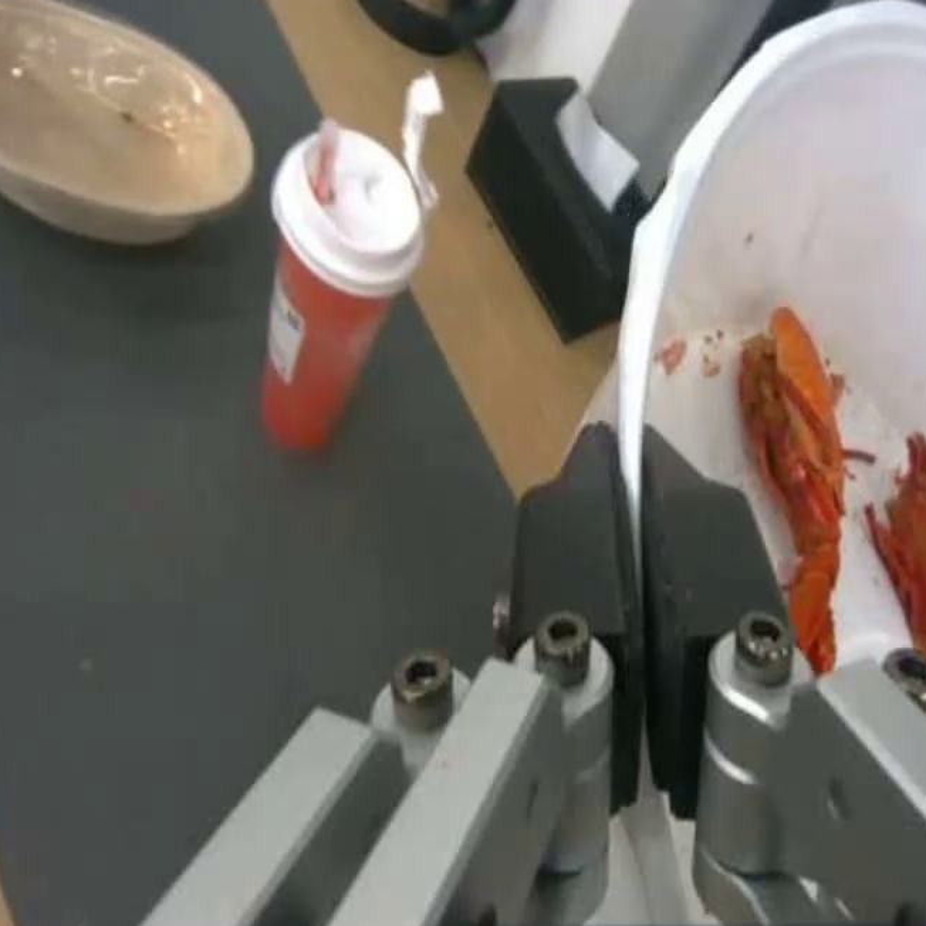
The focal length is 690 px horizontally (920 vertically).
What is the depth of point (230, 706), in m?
0.449
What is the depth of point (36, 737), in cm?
39.1
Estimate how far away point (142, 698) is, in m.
0.425
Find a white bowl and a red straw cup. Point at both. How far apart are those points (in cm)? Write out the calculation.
White bowl: pixel (90, 124), depth: about 53.5 cm
Red straw cup: pixel (350, 252), depth: about 39.9 cm
Gap in the image plane: about 27.0 cm
Depth gap = 53.5 - 39.9 = 13.6 cm
Straight-line distance = sqrt(gap in the image plane^2 + depth gap^2) = sqrt(27.0^2 + 13.6^2) = 30.2 cm
